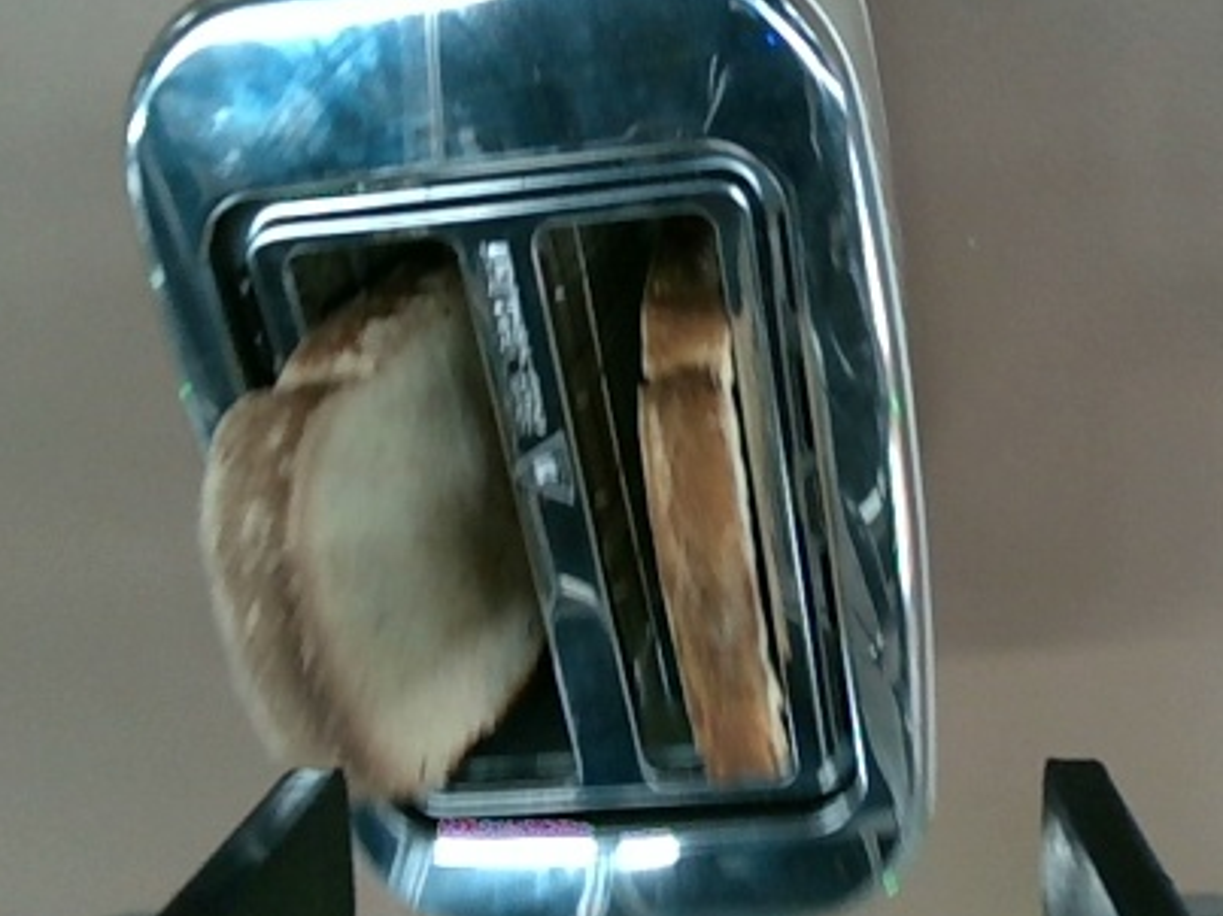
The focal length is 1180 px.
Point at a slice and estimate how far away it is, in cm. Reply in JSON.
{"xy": [365, 556], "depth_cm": 22.9}
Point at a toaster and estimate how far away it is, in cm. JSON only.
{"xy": [496, 89], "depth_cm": 21.8}
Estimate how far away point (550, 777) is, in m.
0.285
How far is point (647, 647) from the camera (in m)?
0.274
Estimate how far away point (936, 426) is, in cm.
44.1
